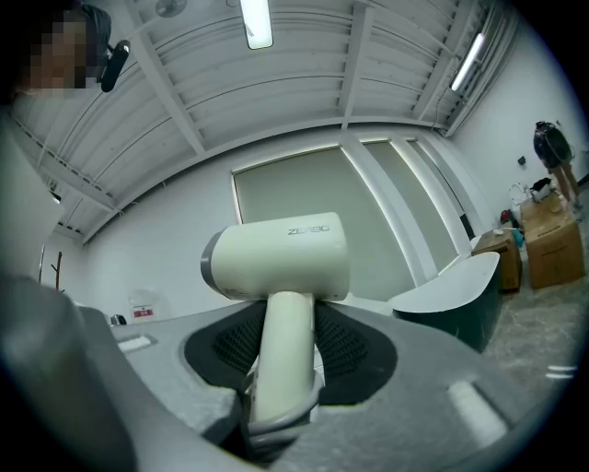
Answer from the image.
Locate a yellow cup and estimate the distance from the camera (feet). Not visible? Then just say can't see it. can't see it
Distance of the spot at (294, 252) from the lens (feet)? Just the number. 0.3
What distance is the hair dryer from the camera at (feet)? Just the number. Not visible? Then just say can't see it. 0.3
